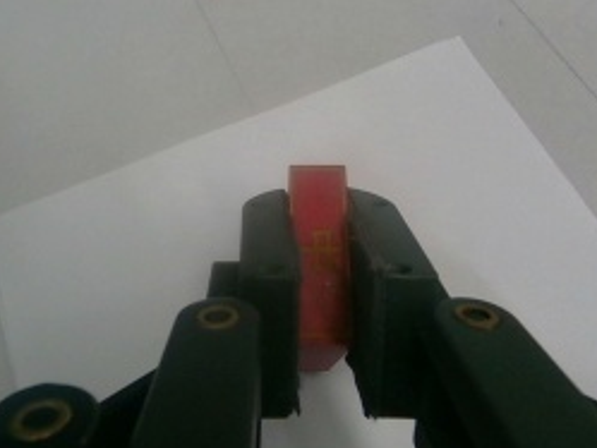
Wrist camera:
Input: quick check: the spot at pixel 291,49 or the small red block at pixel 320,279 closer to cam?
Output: the small red block at pixel 320,279
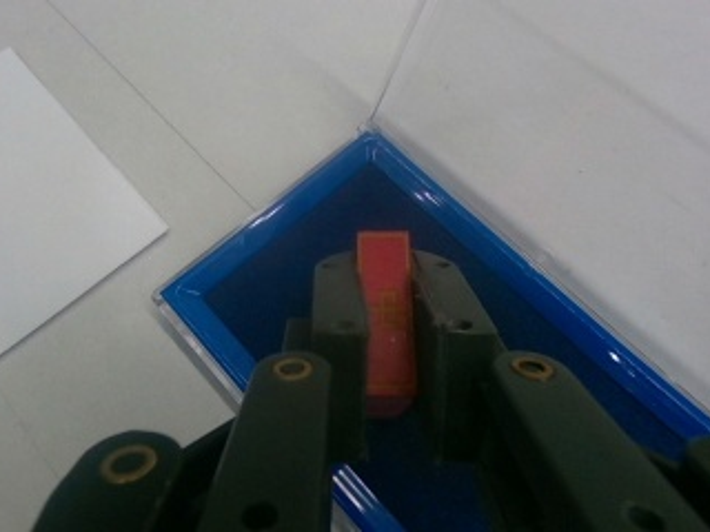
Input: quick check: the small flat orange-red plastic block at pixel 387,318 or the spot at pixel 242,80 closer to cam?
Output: the small flat orange-red plastic block at pixel 387,318
